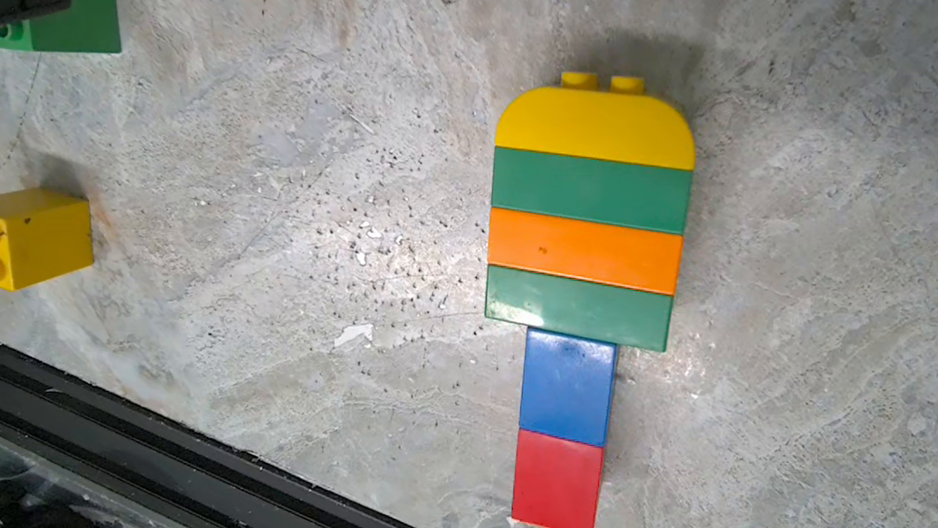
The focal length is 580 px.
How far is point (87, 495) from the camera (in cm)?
33.1
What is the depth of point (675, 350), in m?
0.224
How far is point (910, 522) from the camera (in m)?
0.218
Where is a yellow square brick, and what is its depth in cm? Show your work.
Pixel: (26, 237)
Edges: (12, 192), (30, 286)
Apparent size = sqrt((30 - 12)^2 + (286 - 192)^2) = 96 px
True size ≈ 4.3 cm
Depth = focal length * true size / apparent size = 580 * 4.3 / 96 = 26.0 cm
